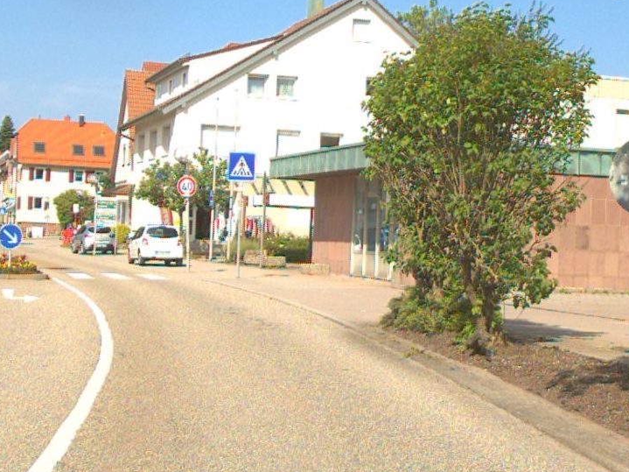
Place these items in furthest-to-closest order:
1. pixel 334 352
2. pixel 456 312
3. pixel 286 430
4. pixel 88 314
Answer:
pixel 88 314 > pixel 456 312 > pixel 334 352 > pixel 286 430

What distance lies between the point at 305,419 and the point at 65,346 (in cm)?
664

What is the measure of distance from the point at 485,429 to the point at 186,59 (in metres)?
60.0

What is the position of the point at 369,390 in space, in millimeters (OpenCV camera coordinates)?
(496, 1330, 12743)

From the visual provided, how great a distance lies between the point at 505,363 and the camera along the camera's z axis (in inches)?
562

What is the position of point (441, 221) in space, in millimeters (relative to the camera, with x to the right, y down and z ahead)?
(1587, -175, 17640)

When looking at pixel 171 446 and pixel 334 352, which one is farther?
pixel 334 352

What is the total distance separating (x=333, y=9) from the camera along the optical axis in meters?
69.4

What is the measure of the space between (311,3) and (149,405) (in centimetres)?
6639

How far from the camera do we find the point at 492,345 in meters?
15.5

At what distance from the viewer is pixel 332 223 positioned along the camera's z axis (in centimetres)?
4369

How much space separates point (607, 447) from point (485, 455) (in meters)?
0.82

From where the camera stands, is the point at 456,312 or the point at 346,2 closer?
the point at 456,312

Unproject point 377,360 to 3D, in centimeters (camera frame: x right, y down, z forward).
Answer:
(70, 131, 1570)

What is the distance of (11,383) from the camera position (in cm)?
1275

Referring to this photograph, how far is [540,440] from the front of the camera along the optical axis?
9903mm

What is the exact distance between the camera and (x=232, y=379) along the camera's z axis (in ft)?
43.7

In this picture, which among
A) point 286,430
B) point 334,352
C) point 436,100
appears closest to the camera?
point 286,430

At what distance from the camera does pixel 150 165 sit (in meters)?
74.5

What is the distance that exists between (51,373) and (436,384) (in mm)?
3711

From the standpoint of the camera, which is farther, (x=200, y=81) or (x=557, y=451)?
(x=200, y=81)

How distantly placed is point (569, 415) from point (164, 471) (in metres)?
3.73

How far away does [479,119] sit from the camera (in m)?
15.4
